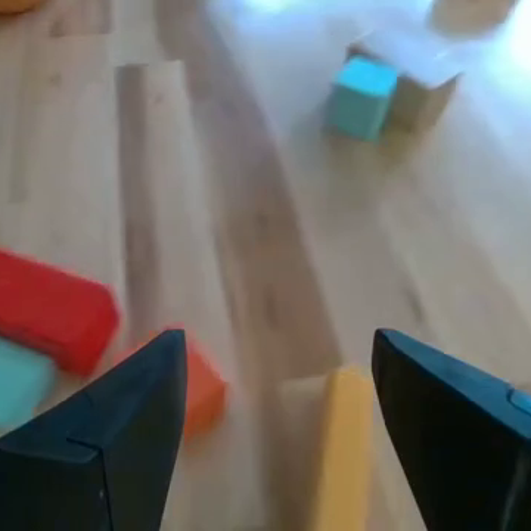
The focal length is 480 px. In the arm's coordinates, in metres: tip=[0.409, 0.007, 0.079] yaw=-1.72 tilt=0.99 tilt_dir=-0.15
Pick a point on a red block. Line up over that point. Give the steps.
Red block: pixel (14, 295)
Going straight down, the gripper lands at: (267, 451)
Gap right in the image ≈ -0.096 m
Gap up in the image ≈ 0.048 m
Image right, in the arm's axes = (cos(yaw), sin(yaw)) = (cos(-1.72), sin(-1.72)) = (-0.149, -0.989)
Image up, in the arm's axes = (-sin(yaw), cos(yaw)) = (0.989, -0.149)
Move = gap right * image right + gap up * image up = -0.096 * (-0.149, -0.989) + 0.048 * (0.989, -0.149) = (0.062, 0.088) m
Goal = tip + move = (0.409, 0.007) + (0.062, 0.088) = (0.471, 0.095) m
Distance to move = sqrt(0.062^2 + 0.088^2) = 0.108 m
Lined up before the move (within 0.02 m)? 0.108 >= 0.02, so no
